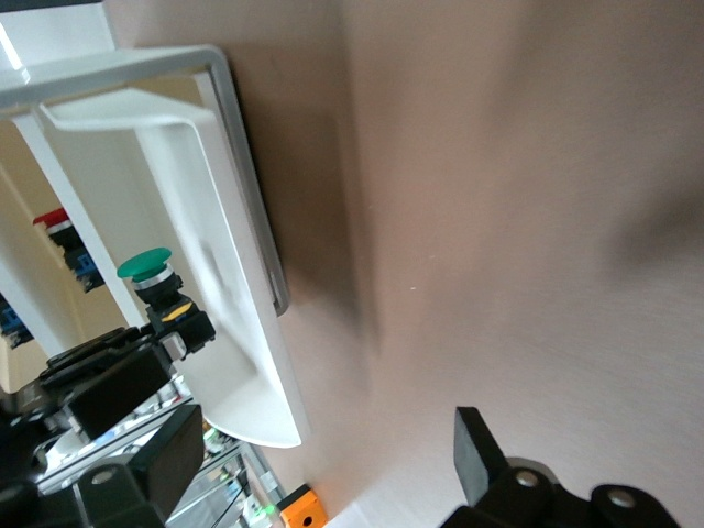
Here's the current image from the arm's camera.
Can you measure the point at (311, 277) to the button seen at (155, 288)? (Unit: cm)

14

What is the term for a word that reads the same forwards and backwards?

A palindrome.

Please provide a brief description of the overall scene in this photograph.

Black gripper parts extend into the view from the lower edge, above a broad, pale pinkish-beige surface. On the left is a white container with a grey rim, along with push-button components that have coloured caps. Metal framing and an orange object are visible near the bottom.

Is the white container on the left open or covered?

The white container is open.

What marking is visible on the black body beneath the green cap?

There is a small yellow-orange marking on the black body.

camera to the point at (476, 207) distance pls
(Unit: cm)

20

